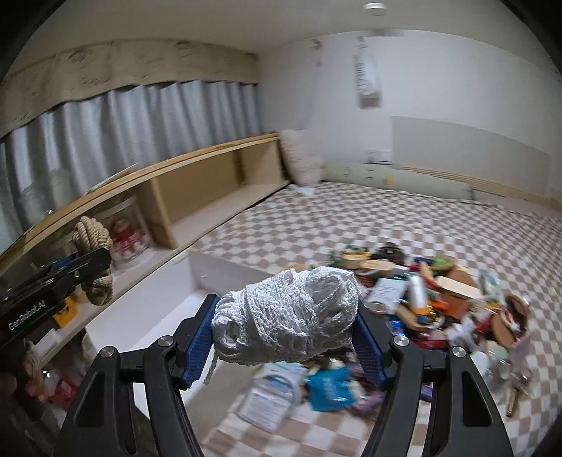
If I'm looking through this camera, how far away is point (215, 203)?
About 1.031 metres.
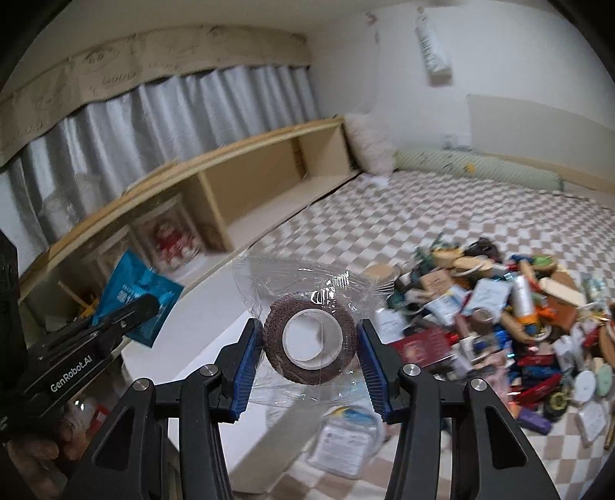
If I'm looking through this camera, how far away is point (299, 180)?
About 1.164 metres.
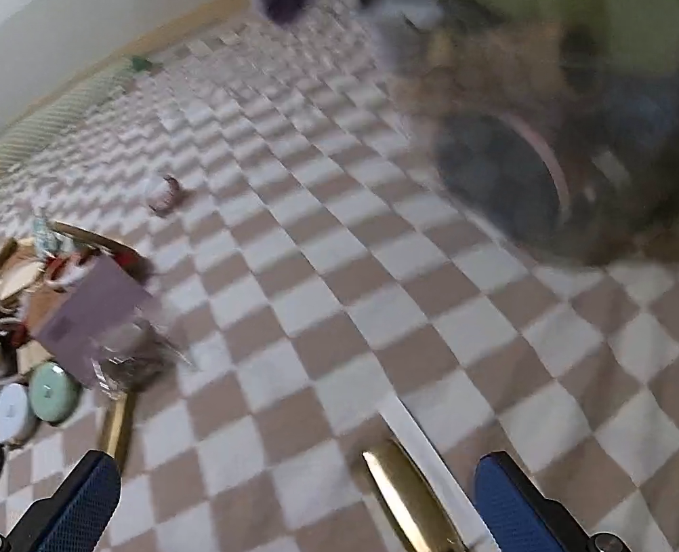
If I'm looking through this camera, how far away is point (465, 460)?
About 0.183 metres.
